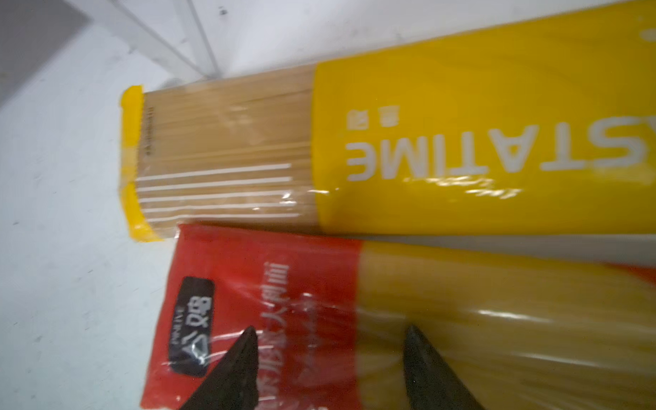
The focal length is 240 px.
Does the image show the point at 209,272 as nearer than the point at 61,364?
Yes

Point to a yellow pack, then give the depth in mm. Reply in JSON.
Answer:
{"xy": [471, 140], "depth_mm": 84}

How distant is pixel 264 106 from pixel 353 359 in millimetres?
106

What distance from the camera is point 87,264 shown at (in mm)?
173

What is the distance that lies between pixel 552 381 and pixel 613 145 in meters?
0.072

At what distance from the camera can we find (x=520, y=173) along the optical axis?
0.266ft

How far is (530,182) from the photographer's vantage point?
0.081m

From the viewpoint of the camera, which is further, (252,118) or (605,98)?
(252,118)

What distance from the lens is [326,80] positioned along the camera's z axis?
0.103 metres

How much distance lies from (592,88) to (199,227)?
0.538 ft

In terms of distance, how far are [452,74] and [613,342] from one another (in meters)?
0.095

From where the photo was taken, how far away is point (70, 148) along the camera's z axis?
190 millimetres

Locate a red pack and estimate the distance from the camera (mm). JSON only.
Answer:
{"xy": [286, 287], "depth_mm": 99}

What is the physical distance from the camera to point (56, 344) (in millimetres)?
174

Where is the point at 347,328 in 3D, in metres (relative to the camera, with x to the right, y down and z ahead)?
(0.008, 0.044, 0.092)

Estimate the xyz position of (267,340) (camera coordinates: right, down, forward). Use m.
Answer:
(-0.024, 0.051, 0.097)

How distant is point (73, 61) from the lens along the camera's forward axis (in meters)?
0.200

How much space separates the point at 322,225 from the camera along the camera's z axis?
108 mm

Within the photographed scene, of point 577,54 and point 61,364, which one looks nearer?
point 577,54
